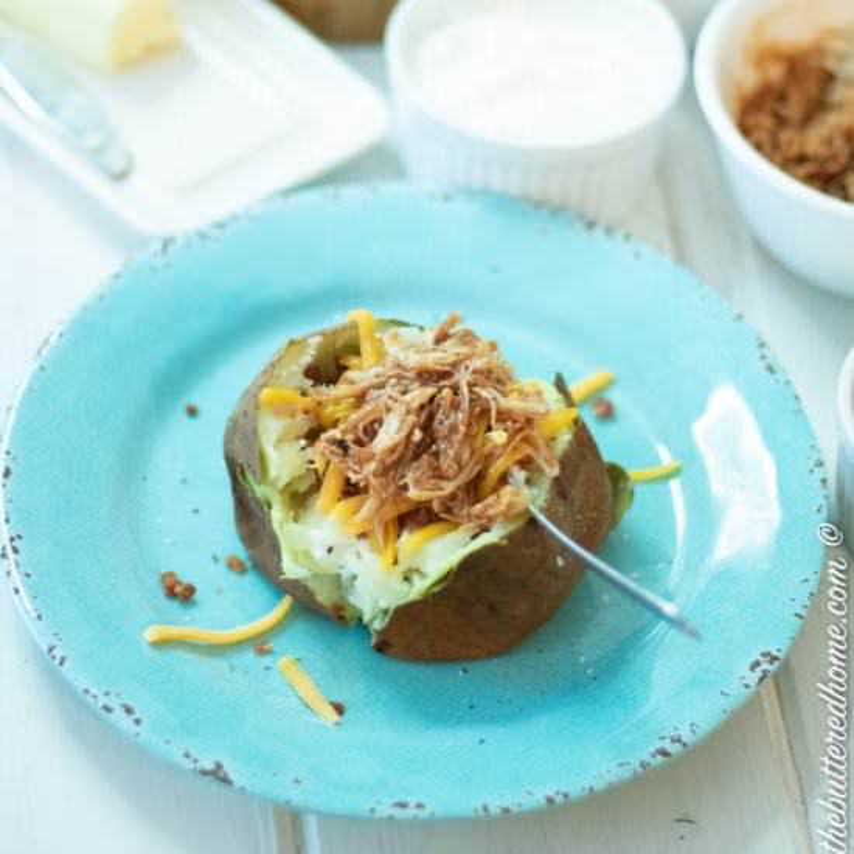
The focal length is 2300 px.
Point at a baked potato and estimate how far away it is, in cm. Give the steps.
Pixel: (416, 485)
Endpoints: (236, 410), (597, 547)
Size in pixels = sqrt((597 - 236)**2 + (547 - 410)**2) = 386 px
Real size ~ 10.3 cm
Depth = focal length * real size / size in pixels = 2300 * 10.3 / 386 = 61.4 cm
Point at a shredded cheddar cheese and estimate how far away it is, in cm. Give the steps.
Pixel: (219, 632)
Endpoints: (146, 640), (283, 618)
Size in pixels = sqrt((283 - 146)**2 + (640 - 618)**2) = 139 px
Real size ~ 3.8 cm
Depth = focal length * real size / size in pixels = 2300 * 3.8 / 139 = 62.9 cm
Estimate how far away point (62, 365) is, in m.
0.680
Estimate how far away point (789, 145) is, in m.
0.756
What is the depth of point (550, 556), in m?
0.616
